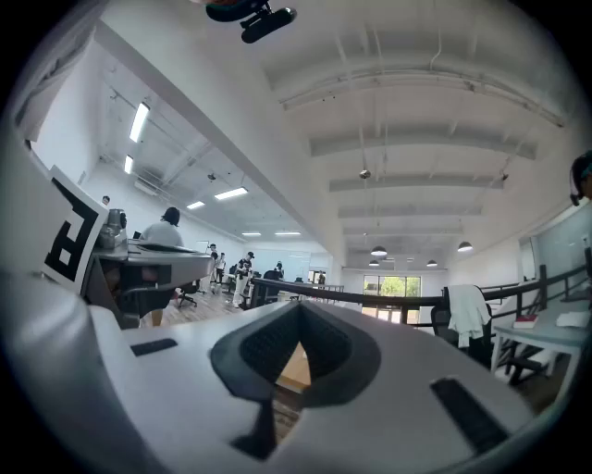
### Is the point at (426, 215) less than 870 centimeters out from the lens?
yep

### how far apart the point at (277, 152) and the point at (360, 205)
I get 352 centimeters.

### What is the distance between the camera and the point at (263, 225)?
Looks like 619 centimeters.

